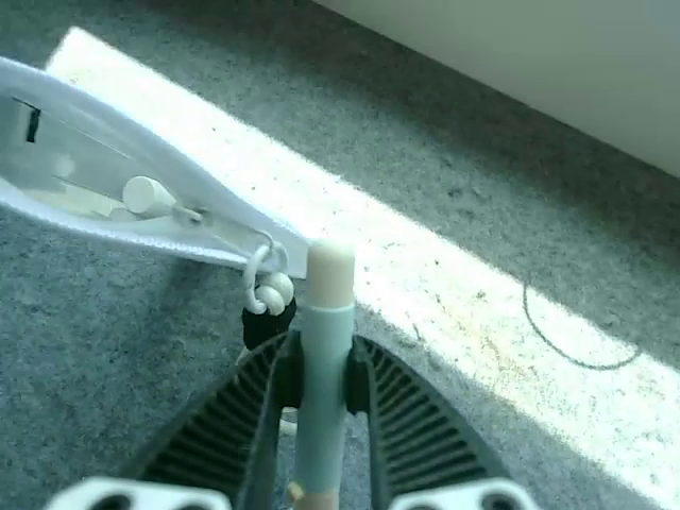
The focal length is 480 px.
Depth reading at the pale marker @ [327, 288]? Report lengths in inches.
The pale marker @ [327, 288] sits 4.8in from the camera.

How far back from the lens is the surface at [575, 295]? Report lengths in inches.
The depth of the surface at [575, 295] is 13.7in.

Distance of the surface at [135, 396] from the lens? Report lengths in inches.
The depth of the surface at [135, 396] is 11.2in.

